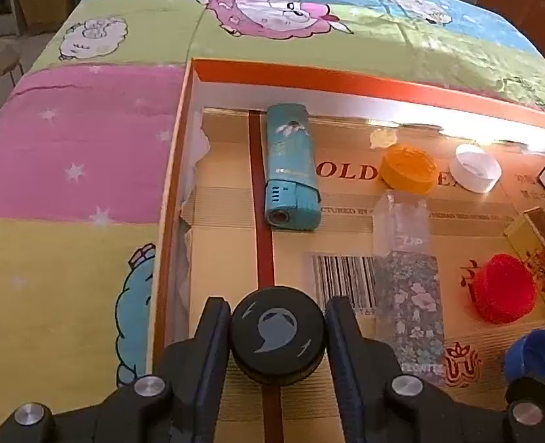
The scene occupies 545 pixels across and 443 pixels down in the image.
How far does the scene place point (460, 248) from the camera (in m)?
0.18

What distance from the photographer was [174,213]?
0.490 ft

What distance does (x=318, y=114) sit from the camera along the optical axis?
0.728ft

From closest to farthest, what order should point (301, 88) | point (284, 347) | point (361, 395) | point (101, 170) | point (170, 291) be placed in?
point (361, 395) < point (284, 347) < point (170, 291) < point (101, 170) < point (301, 88)

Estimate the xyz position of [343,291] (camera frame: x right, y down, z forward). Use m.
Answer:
(0.028, 0.027, 0.154)

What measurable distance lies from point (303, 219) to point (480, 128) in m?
0.15

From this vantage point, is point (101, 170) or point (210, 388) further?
point (101, 170)

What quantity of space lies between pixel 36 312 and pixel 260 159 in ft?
0.41

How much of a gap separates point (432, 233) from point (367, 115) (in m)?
0.08

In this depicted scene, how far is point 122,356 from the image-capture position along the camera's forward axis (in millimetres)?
132

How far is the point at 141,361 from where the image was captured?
133mm

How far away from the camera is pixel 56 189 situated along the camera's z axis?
0.17 m

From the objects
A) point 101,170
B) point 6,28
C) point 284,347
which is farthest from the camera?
point 6,28

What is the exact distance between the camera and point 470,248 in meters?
0.18

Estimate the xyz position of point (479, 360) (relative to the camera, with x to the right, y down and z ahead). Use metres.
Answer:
(0.085, 0.058, 0.145)

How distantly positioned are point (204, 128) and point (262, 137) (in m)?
0.03

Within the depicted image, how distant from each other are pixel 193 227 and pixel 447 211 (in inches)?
4.93

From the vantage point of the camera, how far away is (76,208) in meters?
0.17

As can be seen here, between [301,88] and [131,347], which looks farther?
[301,88]

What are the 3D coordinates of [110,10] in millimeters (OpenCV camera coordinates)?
(-139, -177, 289)

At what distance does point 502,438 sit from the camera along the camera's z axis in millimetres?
64

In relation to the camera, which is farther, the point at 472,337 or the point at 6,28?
the point at 6,28

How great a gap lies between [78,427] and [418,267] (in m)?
0.12
